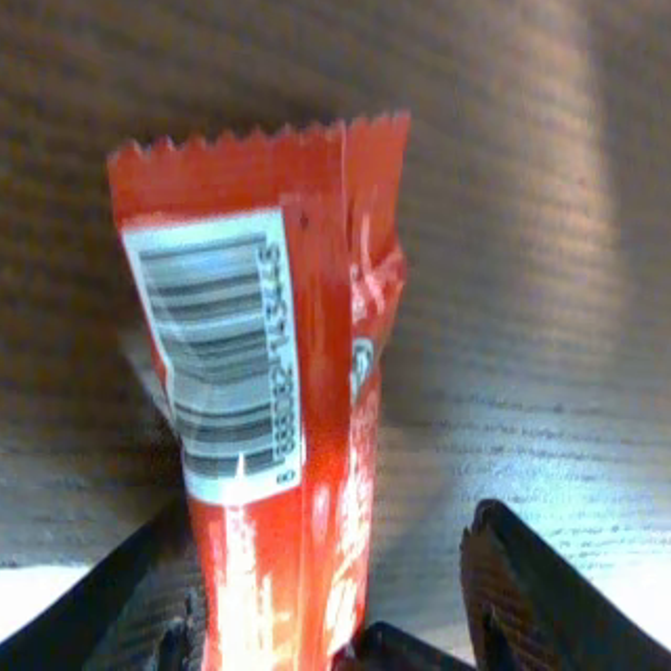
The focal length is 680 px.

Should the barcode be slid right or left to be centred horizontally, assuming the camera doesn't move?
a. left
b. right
b. right
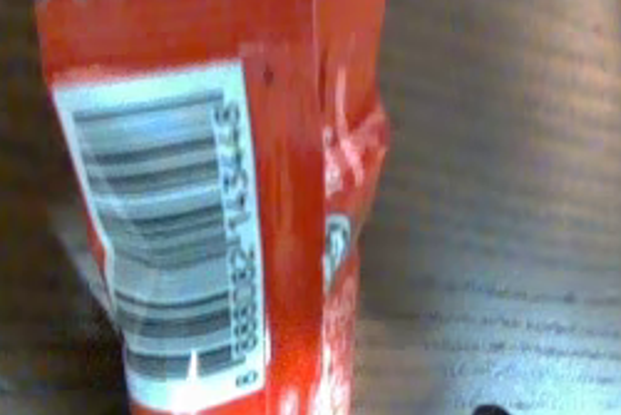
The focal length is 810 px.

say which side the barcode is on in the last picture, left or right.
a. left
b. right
a. left
